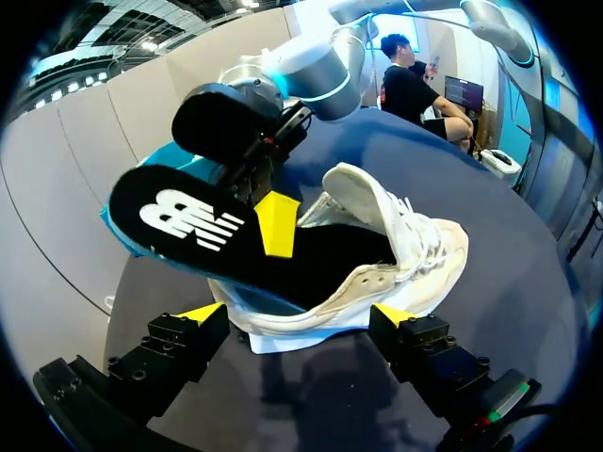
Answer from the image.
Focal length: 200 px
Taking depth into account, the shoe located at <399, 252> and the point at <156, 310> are 0.345 metres apart.
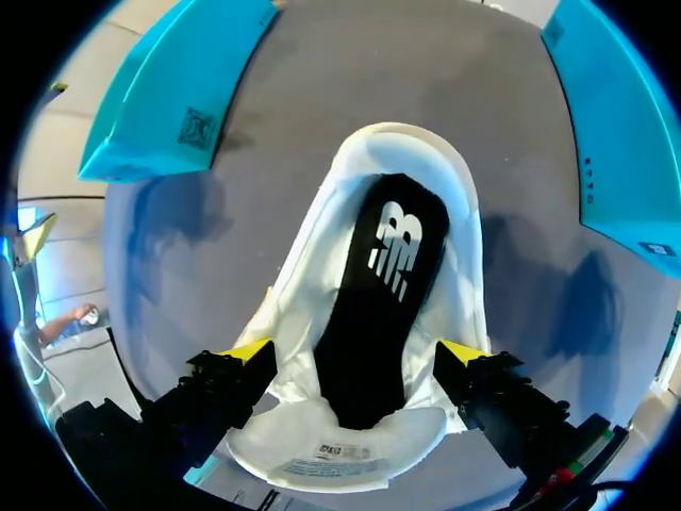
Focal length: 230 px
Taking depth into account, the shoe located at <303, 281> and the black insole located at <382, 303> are 0.054 metres apart.
